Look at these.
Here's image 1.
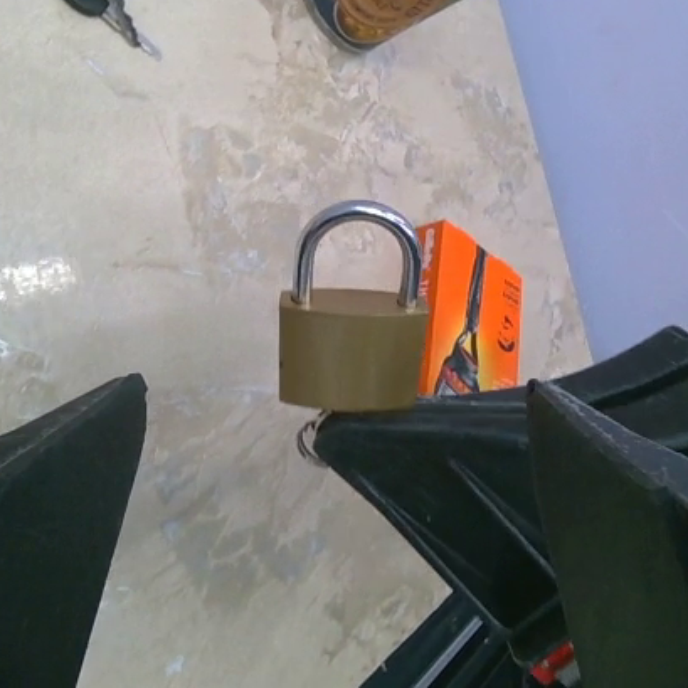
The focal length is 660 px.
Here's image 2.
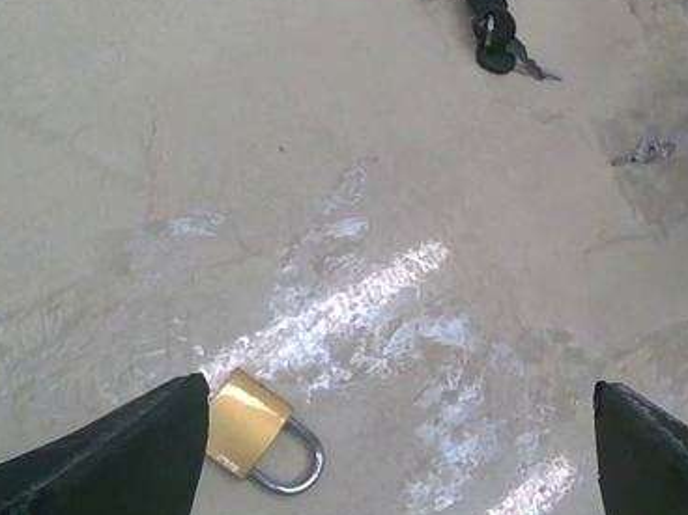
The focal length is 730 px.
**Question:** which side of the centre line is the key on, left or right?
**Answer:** Right.

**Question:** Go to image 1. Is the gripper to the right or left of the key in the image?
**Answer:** Right.

